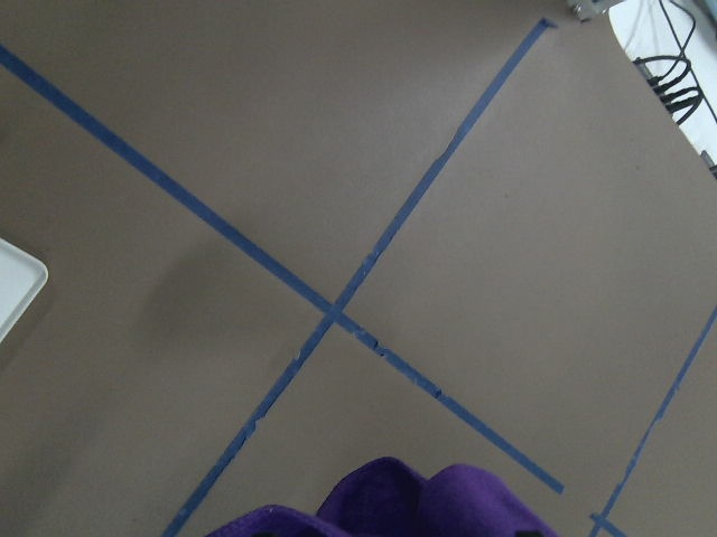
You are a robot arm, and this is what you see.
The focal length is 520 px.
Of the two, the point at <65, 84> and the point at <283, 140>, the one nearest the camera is the point at <65, 84>.
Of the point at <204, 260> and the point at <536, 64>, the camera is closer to the point at <204, 260>.
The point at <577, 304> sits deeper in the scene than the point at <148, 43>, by 174 mm.
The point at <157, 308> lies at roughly 367 mm from the camera.
